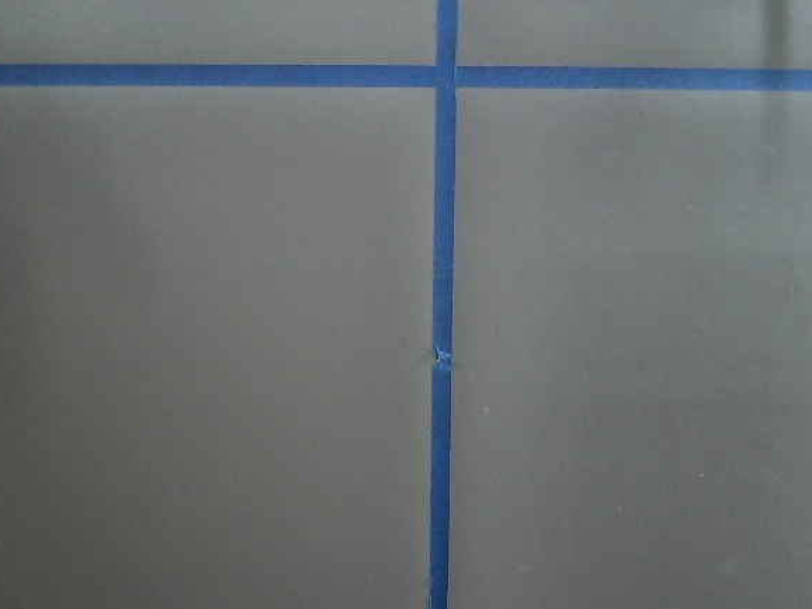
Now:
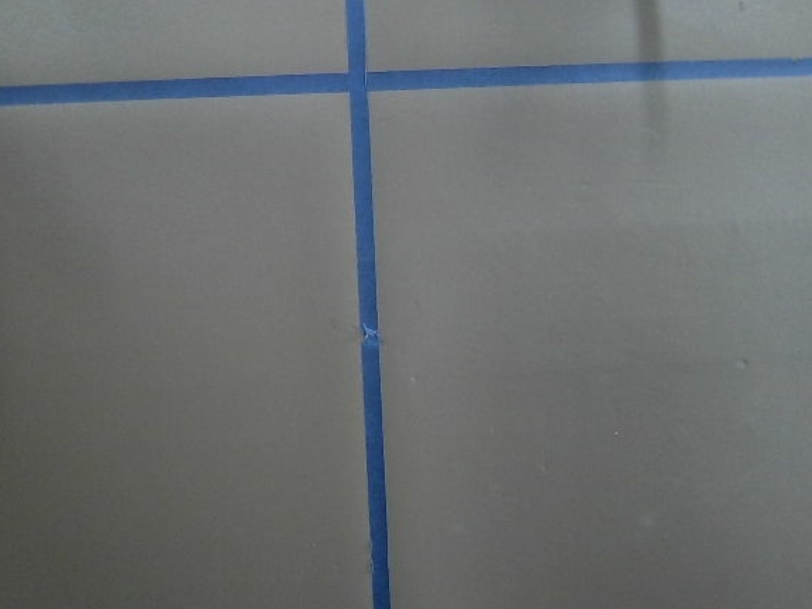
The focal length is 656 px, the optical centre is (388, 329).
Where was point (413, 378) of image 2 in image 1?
[487, 407]
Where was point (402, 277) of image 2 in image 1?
[481, 296]
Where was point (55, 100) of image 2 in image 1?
[107, 82]
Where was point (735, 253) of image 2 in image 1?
out of view
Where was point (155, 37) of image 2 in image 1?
[221, 15]
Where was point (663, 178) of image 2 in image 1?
[777, 200]
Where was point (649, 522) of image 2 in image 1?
[729, 570]
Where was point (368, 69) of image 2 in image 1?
[458, 63]
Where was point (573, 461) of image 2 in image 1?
[653, 503]
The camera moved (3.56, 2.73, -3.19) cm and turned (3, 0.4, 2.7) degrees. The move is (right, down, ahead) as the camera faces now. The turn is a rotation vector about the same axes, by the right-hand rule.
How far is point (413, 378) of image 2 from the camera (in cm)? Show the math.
Match in image 1: (487, 407)
Lens distortion: small
Corrected for the turn = (487, 407) rotated by (-3, -0.4, -2.7) degrees = (487, 437)
Shift in x = 487 − 413 = 74 px
Pixels from centre = 487 − 388 = 99 px
Depth = (focal length × move right − pixels from centre × move ahead) ÷ shift = (656 × 3.56 − 99 × (-3.19)) ÷ 74 = (2335.36 − (-315.81)) ÷ 74 = 2651.17 ÷ 74 = 35.8 cm
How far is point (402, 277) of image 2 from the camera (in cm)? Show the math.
Match in image 1: (481, 296)
Lens distortion: small
Corrected for the turn = (481, 296) rotated by (-3, -0.4, -2.7) degrees = (475, 326)
Shift in x = 475 − 402 = 73 px
Pixels from centre = 475 − 388 = 87 px
Depth = (focal length × move right − pixels from centre × move ahead) ÷ shift = (656 × 3.56 − 87 × (-3.19)) ÷ 73 = (2335.36 − (-277.53)) ÷ 73 = 2612.89 ÷ 73 = 35.8 cm
